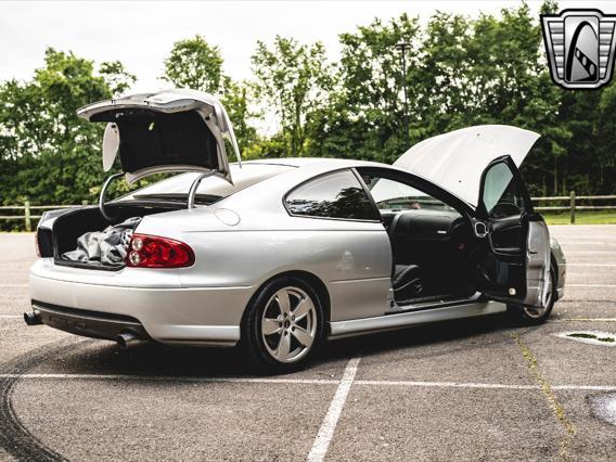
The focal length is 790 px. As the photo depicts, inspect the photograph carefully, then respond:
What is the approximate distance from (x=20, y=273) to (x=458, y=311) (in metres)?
8.23

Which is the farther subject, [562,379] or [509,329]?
[509,329]

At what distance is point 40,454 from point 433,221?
4150 mm

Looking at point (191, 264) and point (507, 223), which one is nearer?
point (191, 264)

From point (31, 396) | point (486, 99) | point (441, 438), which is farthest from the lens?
point (486, 99)

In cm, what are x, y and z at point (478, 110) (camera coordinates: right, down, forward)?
(1054, -747, 4873)

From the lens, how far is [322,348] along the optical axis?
6.21m

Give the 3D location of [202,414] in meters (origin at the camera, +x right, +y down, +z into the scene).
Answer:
(-0.59, 1.02, 4.37)

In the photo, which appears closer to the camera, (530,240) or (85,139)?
(530,240)

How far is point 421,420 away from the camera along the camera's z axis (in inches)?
167

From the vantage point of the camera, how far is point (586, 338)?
654 cm

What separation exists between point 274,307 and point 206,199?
0.88 metres

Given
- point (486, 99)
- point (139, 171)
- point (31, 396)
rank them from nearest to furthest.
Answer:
point (31, 396)
point (139, 171)
point (486, 99)

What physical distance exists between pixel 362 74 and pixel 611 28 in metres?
39.0

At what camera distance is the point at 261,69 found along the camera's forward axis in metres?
50.4

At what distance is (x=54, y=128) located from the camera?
51148 millimetres

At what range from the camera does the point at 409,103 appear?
164ft

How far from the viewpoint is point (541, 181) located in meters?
50.0

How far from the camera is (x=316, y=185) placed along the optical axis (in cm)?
579

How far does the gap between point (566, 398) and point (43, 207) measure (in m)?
30.6

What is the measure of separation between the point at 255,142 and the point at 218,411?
156ft

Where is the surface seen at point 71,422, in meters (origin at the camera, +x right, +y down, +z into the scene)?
(-1.28, 1.03, 4.22)

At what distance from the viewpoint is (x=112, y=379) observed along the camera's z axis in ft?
17.2
